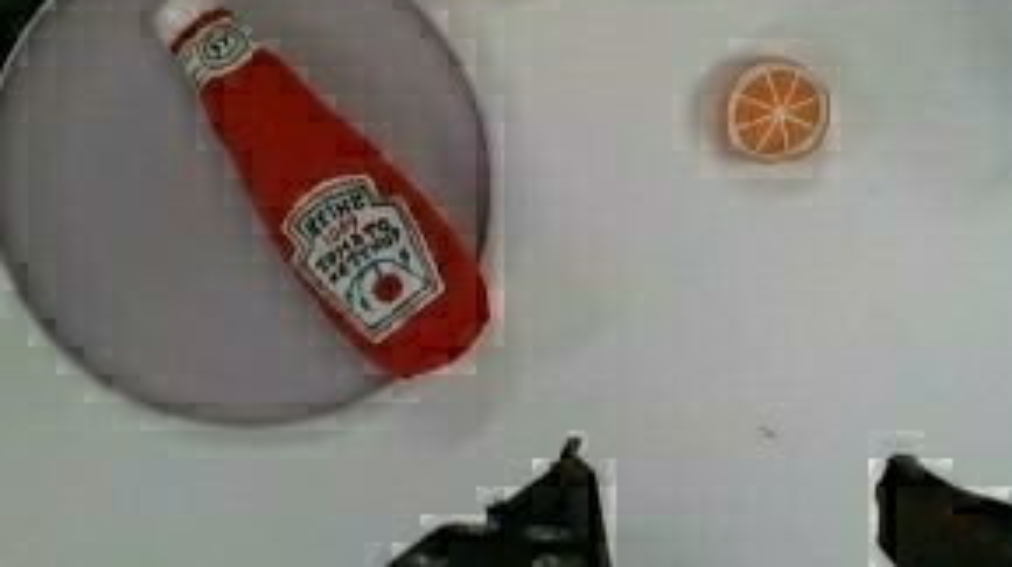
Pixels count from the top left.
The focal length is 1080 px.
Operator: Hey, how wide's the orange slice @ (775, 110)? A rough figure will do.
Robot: That'd be about 5 centimetres.
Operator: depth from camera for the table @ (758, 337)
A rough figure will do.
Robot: Its depth is about 55 centimetres.
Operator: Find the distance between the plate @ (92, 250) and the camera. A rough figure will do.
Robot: Roughly 53 centimetres from the viewpoint.
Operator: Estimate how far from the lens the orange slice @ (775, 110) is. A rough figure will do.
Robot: The depth is 55 centimetres.
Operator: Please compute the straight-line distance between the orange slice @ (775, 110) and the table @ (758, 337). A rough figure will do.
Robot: That's roughly 12 centimetres.
